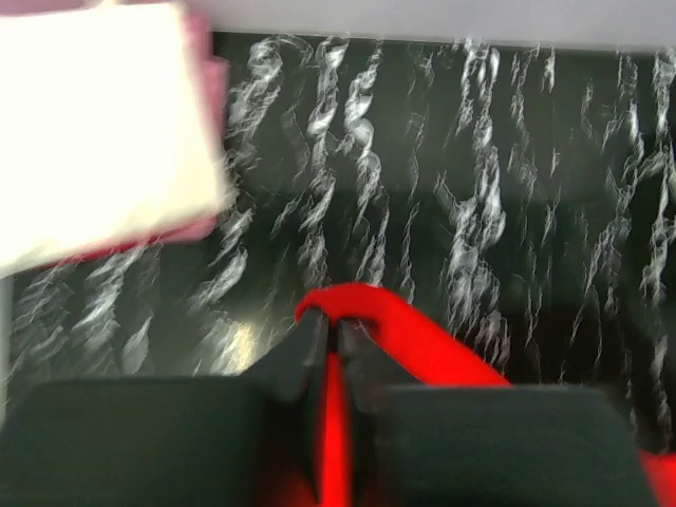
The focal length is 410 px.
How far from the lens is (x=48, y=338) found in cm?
43.3

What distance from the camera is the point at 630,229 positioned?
18.03 inches

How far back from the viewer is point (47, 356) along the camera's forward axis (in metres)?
0.433

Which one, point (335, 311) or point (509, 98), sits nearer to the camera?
point (335, 311)

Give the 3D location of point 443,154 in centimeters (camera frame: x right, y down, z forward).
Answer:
(11.4, -11.4, 45.5)

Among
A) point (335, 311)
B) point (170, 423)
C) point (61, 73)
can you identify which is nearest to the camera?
point (170, 423)

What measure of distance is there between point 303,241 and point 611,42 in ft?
1.318

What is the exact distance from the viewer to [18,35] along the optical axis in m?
0.355

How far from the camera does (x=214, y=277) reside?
44.2 cm

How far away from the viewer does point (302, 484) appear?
65mm

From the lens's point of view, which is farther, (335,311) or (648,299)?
(648,299)

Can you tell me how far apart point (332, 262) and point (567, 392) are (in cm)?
41.3

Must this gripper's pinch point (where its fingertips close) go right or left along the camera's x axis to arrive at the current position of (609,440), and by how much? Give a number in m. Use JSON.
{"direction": "right", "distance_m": 0.022}

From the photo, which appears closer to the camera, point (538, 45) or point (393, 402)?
point (393, 402)

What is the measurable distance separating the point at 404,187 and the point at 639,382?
0.339 metres

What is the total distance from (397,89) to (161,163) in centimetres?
26.3

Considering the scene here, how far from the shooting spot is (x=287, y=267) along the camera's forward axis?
1.458 feet

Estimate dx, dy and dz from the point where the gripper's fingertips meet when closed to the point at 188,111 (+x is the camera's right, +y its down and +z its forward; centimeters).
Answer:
(-13.4, -15.0, 21.8)

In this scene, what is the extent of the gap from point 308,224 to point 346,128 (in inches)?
4.49

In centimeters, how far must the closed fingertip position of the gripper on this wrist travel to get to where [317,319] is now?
3.0

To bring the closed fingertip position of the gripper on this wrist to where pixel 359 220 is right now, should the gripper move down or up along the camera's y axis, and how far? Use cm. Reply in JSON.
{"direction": "up", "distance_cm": 6.0}

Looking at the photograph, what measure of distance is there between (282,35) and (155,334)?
353mm

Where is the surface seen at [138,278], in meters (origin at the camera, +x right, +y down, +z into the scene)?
(-0.215, 0.022, 0.439)

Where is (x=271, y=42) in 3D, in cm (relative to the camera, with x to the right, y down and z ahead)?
(-7.5, -23.7, 45.1)

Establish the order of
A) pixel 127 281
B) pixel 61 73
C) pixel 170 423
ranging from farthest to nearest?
pixel 127 281
pixel 61 73
pixel 170 423

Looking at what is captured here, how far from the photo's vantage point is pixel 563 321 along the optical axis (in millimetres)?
451

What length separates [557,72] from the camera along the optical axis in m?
0.463
